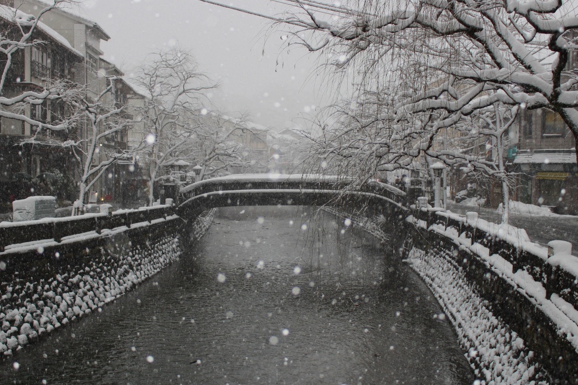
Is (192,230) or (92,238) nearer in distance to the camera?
(92,238)

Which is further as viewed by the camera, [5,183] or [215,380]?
[5,183]

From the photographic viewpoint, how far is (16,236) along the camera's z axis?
29.1ft

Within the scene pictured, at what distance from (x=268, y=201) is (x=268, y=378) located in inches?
551

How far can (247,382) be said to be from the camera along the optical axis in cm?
799

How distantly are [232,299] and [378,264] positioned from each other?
7.20 m

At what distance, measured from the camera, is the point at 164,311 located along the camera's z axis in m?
11.9

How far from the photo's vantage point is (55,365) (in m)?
8.22

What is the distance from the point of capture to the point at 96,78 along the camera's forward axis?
32.2 metres

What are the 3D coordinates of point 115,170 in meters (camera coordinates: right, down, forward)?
(-15.16, -1.94, 37.32)

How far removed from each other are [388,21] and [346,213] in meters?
5.10

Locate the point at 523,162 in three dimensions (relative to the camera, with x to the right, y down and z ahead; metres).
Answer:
(15.22, -1.94, 27.26)

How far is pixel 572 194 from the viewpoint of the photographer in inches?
1028

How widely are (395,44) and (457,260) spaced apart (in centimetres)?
838

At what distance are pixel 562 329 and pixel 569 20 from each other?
3.48m

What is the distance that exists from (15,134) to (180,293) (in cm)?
1872

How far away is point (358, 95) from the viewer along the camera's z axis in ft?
19.4

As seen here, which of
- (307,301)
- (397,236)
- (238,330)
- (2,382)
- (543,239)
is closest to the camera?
(2,382)

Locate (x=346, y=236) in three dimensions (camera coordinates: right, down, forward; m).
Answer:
(3.50, 2.67, 25.62)

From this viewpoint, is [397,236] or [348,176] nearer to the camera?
[348,176]

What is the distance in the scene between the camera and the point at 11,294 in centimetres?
845

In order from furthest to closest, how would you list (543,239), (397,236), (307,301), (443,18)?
(397,236), (543,239), (307,301), (443,18)

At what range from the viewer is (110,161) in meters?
18.2
